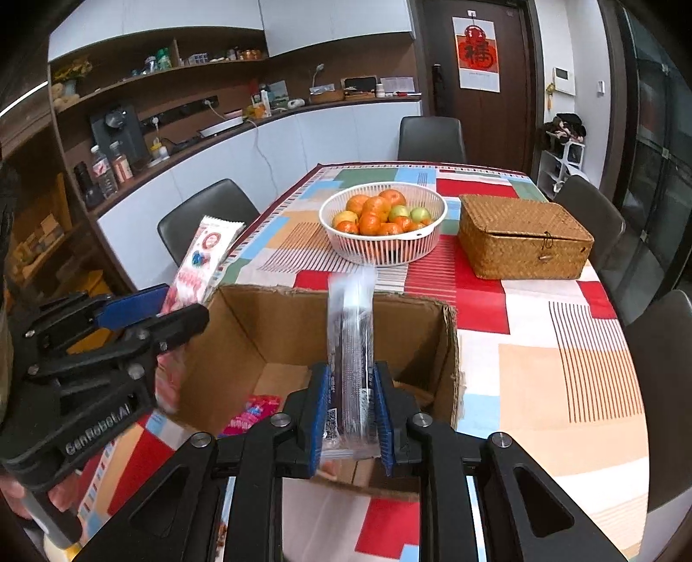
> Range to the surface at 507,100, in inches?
55.6 inches
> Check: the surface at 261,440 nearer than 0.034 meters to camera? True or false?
False
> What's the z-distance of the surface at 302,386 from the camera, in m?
0.319 meters
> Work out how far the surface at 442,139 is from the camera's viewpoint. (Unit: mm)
1287 millimeters
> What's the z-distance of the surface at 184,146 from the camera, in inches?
43.3 inches
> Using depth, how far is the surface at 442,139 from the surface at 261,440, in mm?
1651 millimeters
